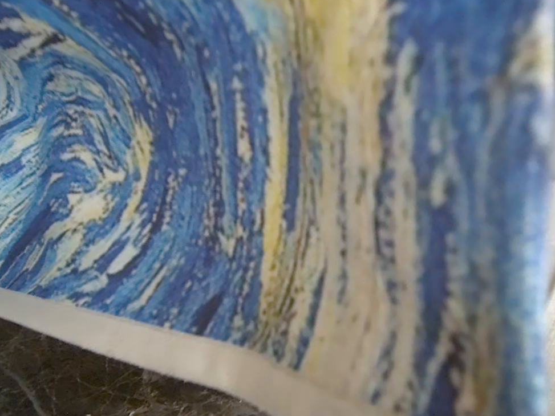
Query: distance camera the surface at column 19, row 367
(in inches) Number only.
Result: 7.8
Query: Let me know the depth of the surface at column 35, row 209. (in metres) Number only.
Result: 0.168
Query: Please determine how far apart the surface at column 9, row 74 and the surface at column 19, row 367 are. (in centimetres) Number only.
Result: 13.3
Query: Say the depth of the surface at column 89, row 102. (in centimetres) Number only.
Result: 13.5
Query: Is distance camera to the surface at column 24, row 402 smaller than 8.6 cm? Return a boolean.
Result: false
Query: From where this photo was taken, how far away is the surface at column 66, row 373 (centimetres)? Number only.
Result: 20.4
